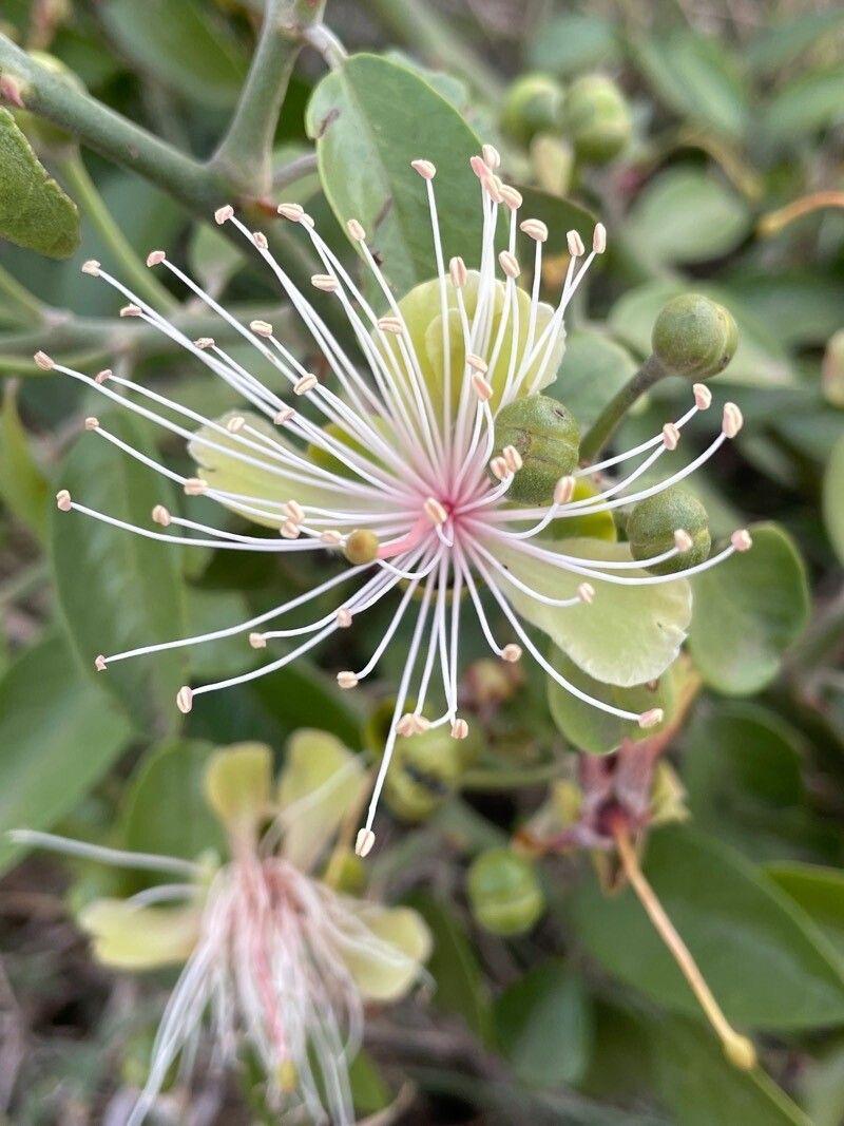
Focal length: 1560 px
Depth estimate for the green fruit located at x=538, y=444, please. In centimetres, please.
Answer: The green fruit located at x=538, y=444 sits about 11.3 cm away.
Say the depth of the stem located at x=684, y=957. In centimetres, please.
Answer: It's roughly 14.6 cm from the lens.
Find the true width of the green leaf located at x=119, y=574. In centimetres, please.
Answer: About 1.2 cm.
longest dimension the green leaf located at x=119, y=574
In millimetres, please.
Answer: I'd put the green leaf located at x=119, y=574 at 29 mm.
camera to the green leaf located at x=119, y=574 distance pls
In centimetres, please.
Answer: The green leaf located at x=119, y=574 sits about 14.6 cm away.
